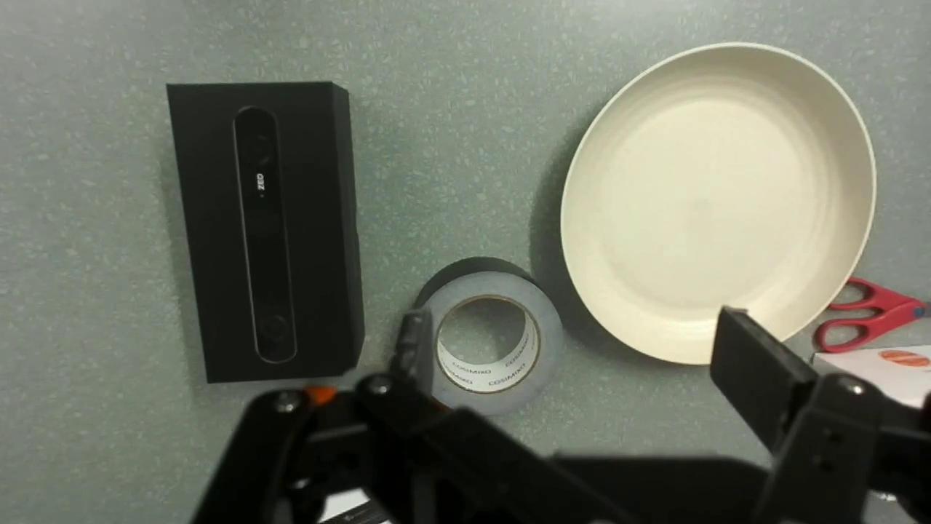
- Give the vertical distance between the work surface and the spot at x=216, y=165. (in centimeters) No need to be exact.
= 8
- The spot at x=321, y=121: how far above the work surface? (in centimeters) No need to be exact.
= 8
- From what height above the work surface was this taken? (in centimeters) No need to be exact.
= 44
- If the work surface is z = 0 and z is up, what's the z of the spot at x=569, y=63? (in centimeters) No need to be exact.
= 0
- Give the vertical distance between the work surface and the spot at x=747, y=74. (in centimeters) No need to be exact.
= 2
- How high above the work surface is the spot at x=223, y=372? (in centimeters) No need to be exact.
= 8
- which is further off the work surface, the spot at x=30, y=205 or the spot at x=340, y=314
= spot at x=340, y=314
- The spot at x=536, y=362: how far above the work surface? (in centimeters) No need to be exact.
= 5
